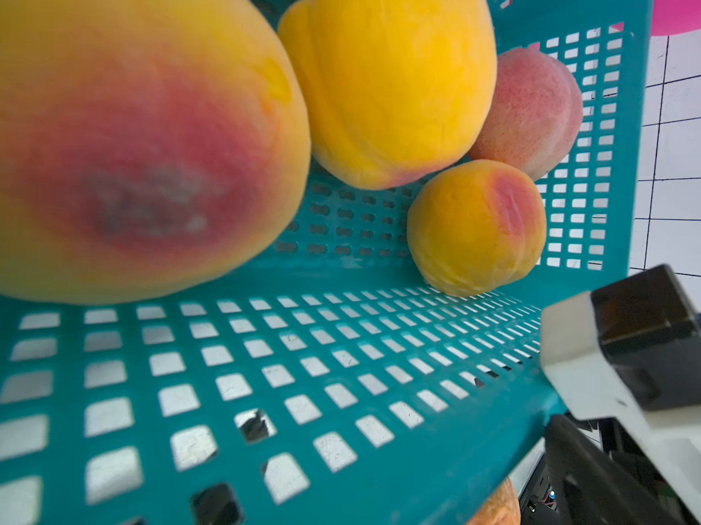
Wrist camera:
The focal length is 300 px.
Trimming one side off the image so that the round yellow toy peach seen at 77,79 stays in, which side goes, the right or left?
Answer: right
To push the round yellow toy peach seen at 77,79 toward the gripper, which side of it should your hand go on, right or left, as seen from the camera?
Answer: left
